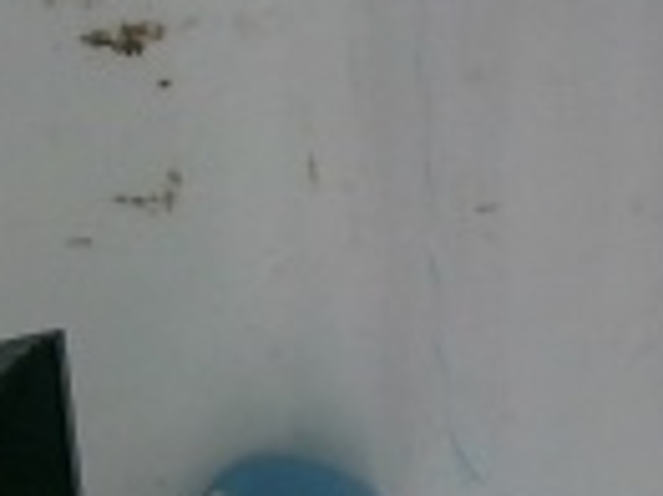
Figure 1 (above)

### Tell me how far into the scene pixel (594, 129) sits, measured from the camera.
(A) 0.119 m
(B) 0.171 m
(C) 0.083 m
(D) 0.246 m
D

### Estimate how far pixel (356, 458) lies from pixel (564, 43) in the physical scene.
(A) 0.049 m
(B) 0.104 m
B

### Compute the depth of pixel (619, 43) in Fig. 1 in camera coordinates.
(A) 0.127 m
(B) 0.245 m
B

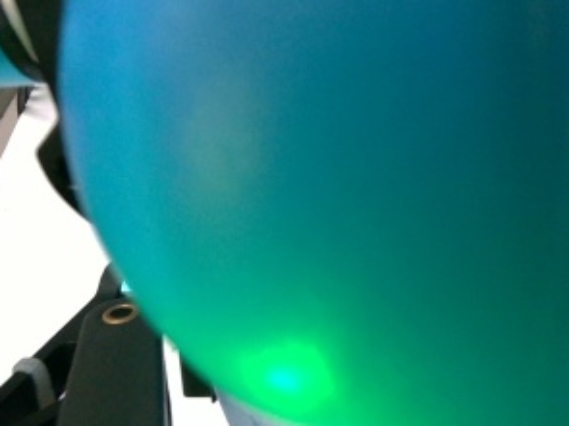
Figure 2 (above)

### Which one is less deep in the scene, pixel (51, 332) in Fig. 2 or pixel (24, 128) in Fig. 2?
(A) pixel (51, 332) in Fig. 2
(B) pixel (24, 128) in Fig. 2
A

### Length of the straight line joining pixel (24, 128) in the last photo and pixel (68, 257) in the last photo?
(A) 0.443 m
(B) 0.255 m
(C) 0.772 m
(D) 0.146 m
D

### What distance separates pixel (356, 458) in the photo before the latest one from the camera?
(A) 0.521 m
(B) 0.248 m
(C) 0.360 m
B

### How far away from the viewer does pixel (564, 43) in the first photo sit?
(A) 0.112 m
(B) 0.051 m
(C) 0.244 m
C

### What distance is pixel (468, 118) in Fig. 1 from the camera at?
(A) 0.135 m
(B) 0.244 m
B

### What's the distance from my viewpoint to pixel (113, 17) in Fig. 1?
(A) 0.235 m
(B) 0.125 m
A

